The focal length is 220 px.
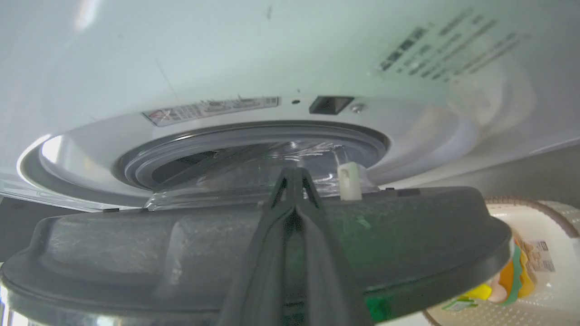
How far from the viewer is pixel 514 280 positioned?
36.2 centimetres

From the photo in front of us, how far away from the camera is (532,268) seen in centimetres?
36.9

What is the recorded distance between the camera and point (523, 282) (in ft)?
1.185

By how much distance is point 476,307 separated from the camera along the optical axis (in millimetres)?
394
